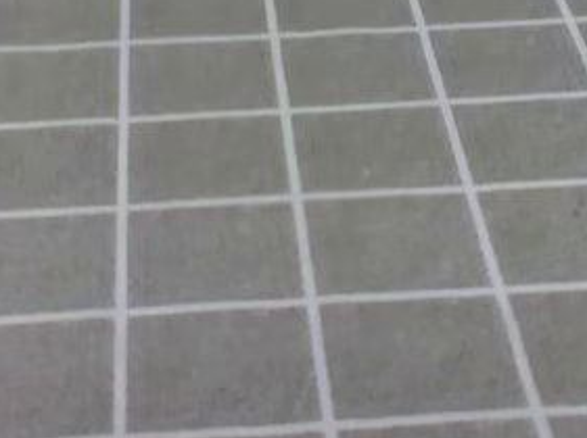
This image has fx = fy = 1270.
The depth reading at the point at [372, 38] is 41.7 cm.
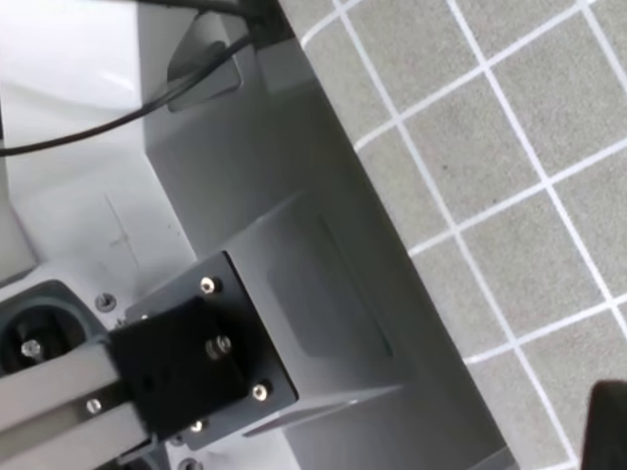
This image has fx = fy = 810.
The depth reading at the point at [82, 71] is 47.5 cm.
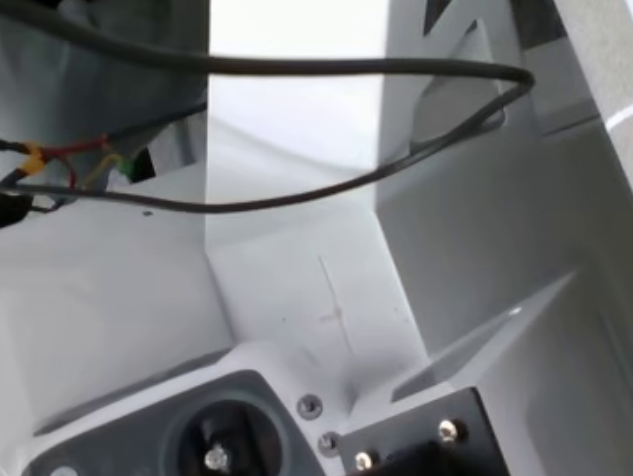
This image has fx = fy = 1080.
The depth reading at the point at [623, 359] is 54.0 cm.
